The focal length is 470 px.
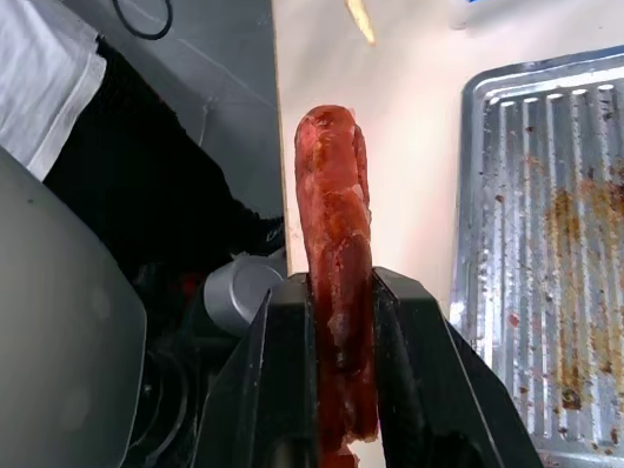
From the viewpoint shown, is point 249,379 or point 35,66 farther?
point 35,66

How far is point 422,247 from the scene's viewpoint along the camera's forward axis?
0.261 metres

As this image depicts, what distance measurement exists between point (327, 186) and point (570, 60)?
223 millimetres

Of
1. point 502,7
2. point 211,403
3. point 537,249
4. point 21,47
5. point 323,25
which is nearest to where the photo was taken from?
point 211,403

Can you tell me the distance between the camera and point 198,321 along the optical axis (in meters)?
0.462

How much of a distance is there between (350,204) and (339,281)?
0.017 m

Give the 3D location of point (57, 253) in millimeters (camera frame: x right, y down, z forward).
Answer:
(-140, 11, 256)

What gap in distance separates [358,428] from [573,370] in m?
0.152

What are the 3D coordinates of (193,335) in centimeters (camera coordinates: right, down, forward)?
(-11.5, 9.9, 45.2)

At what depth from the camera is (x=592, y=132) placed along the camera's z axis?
234 mm

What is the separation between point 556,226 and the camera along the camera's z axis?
224mm

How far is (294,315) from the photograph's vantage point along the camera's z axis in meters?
0.075

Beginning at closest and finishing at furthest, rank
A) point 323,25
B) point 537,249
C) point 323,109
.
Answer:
point 323,109, point 537,249, point 323,25

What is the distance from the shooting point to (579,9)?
0.274 m

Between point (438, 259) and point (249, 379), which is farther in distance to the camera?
point (438, 259)

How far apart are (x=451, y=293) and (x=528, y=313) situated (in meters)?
0.038

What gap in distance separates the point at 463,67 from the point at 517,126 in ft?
0.227

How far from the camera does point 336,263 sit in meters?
0.089

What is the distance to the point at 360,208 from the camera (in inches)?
3.77

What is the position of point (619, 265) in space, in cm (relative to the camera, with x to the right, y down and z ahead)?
(13.8, 1.4, 20.4)

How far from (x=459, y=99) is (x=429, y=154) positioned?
42 mm

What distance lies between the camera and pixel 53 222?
10.32 inches

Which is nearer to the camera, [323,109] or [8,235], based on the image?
[323,109]
